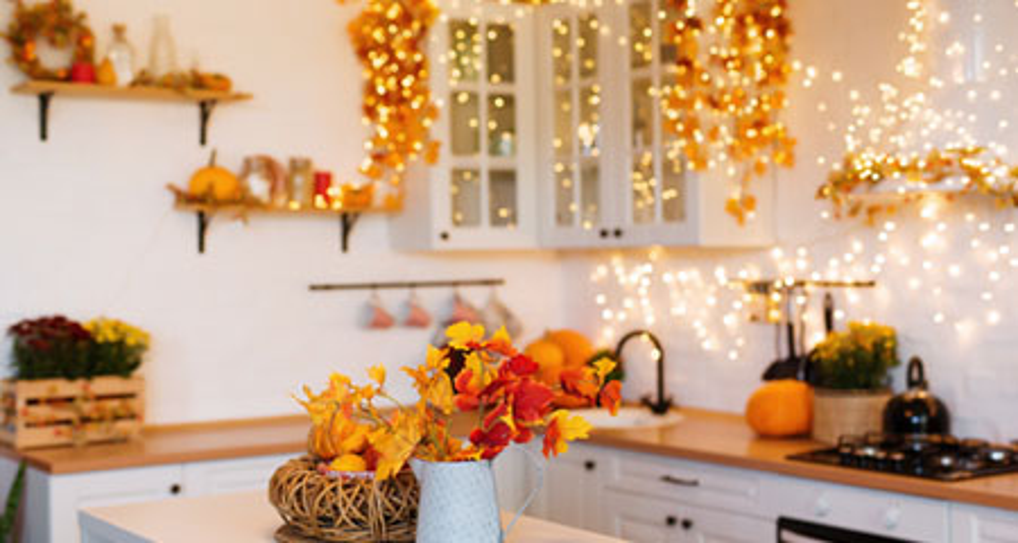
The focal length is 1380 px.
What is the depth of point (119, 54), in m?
4.441
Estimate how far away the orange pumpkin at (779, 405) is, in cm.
420.3
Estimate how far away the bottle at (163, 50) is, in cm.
456.2
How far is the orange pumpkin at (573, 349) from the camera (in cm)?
528.5
